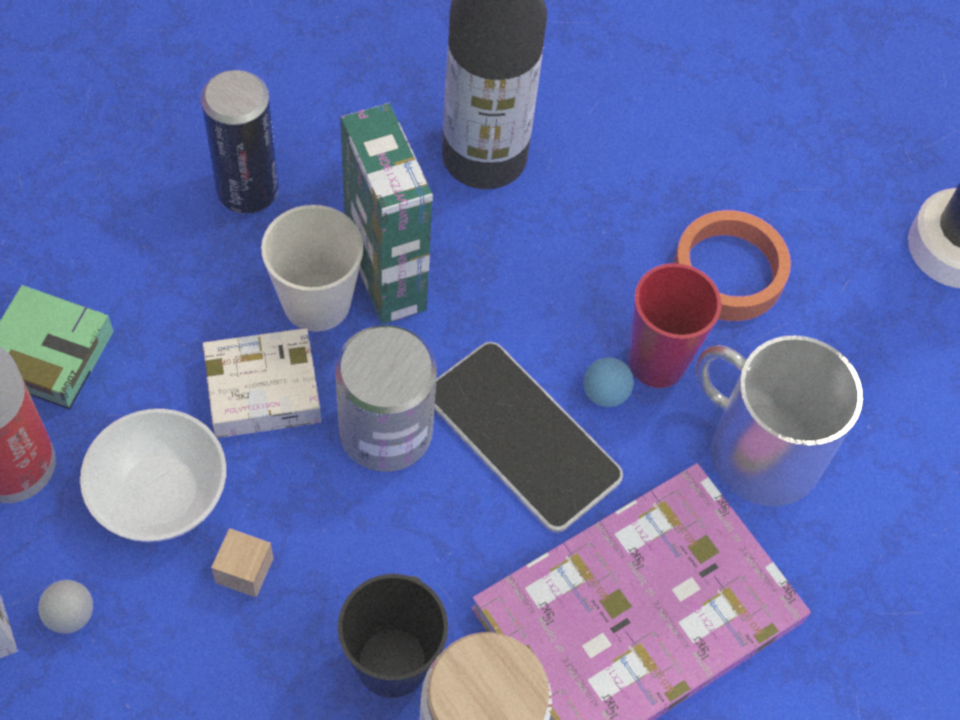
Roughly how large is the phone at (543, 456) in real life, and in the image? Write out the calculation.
Real size ~ 16.1 cm
Edge pixels: (454, 366), (592, 506)
Size in pixels = sqrt((592 - 454)**2 + (506 - 366)**2) = 197 px
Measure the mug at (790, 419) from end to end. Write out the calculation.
Real size ~ 11.4 cm
Edge pixels: (716, 430), (859, 410)
Size in pixels = sqrt((859 - 716)**2 + (430 - 410)**2) = 144 px
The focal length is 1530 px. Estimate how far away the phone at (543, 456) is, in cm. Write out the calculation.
Distance from the camera = focal length * real size / size in pixels = 1530 * 16.1 / 197 = 125.0 cm
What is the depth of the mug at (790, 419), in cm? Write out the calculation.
Distance from the camera = focal length * real size / size in pixels = 1530 * 11.4 / 144 = 121.1 cm
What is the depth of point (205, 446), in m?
1.174
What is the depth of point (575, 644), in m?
1.112
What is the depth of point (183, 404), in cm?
121.3
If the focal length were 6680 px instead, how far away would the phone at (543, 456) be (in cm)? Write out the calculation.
Distance from the camera = focal length * real size / size in pixels = 6680 * 16.1 / 197 = 545.9 cm
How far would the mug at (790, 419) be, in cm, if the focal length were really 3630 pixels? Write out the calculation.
Distance from the camera = focal length * real size / size in pixels = 3630 * 11.4 / 144 = 287.4 cm
